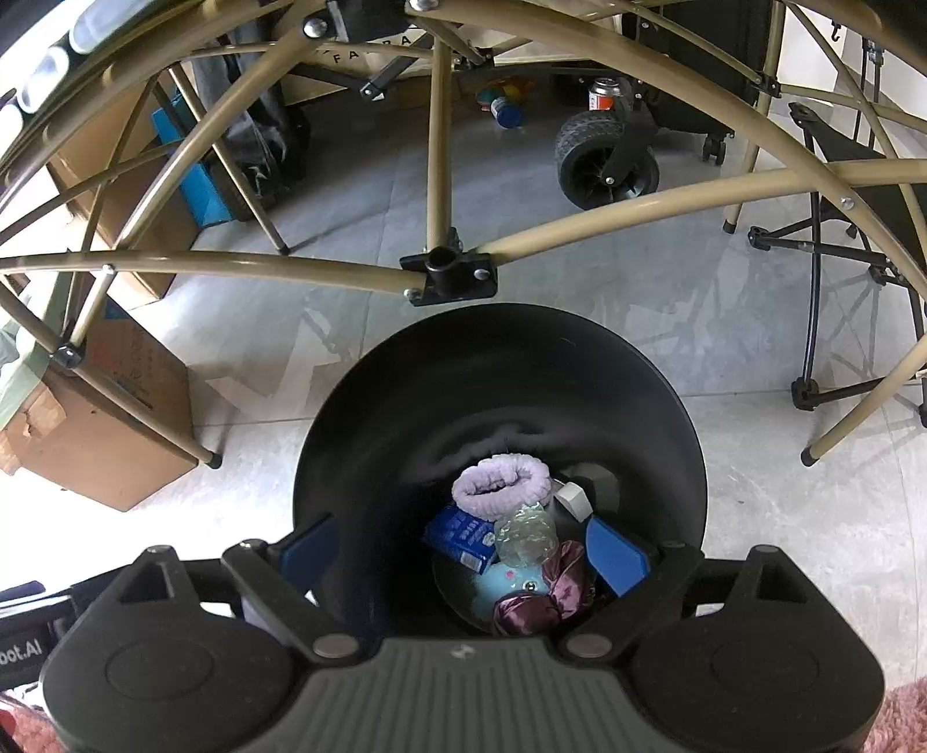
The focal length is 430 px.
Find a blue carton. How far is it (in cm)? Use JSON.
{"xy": [460, 536], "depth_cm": 42.9}
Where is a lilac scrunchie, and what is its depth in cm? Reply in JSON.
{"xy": [501, 484], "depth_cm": 43.9}
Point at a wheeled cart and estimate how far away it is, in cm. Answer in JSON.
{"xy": [606, 159], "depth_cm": 56.6}
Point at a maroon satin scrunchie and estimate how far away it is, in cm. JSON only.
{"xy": [547, 601], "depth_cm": 36.6}
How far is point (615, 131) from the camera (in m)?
0.508
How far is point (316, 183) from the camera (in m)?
0.844
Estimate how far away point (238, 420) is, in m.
0.594
